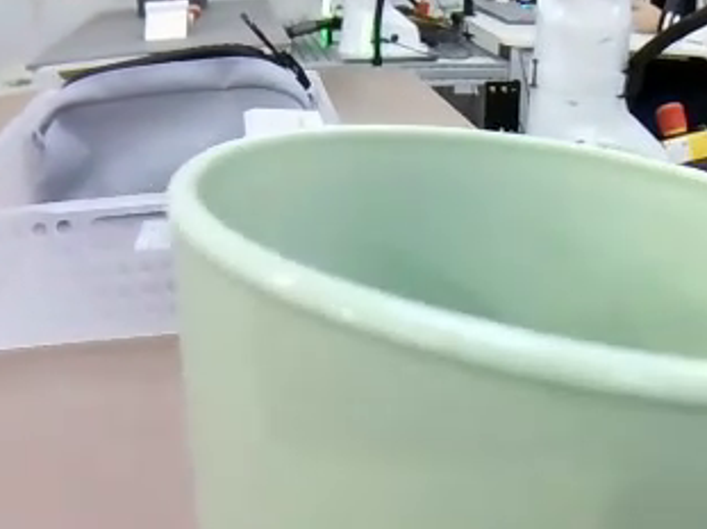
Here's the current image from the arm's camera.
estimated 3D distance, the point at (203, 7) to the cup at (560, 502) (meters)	2.16
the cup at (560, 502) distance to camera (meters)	0.05
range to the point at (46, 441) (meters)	0.32
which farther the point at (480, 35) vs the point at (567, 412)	point at (480, 35)
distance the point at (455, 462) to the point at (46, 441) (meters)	0.30
